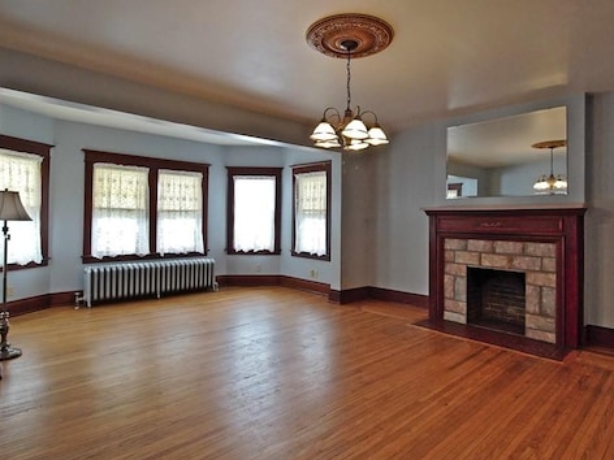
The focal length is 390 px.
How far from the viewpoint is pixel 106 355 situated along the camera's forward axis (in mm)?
3831

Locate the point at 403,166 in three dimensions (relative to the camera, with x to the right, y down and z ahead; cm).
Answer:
(151, -98, 594)

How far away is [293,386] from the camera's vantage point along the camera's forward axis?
10.3 ft

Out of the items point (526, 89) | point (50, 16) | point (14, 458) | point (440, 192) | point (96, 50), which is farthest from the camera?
point (440, 192)

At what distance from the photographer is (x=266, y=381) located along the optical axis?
323 centimetres

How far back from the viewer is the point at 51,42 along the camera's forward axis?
123 inches

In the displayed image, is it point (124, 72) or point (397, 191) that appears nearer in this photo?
point (124, 72)

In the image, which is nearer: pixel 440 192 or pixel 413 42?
pixel 413 42

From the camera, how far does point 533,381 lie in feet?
10.5

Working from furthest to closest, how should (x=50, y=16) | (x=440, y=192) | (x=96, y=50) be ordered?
(x=440, y=192)
(x=96, y=50)
(x=50, y=16)

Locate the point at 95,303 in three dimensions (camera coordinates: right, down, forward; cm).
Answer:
(-310, 107, 592)

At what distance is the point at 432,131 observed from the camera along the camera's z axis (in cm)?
552

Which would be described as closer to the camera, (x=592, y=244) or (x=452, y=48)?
(x=452, y=48)

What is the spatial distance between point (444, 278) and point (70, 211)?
542cm

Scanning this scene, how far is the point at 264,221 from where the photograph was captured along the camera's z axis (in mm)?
7504

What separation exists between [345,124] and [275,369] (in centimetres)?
219

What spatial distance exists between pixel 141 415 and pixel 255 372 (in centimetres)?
98

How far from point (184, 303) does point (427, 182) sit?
13.4 feet

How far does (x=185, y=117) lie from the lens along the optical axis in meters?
4.34

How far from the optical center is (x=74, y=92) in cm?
360

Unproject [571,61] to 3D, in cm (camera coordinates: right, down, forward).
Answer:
(229, -146, 322)

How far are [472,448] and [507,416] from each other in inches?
20.6

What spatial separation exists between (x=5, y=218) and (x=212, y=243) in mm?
3762
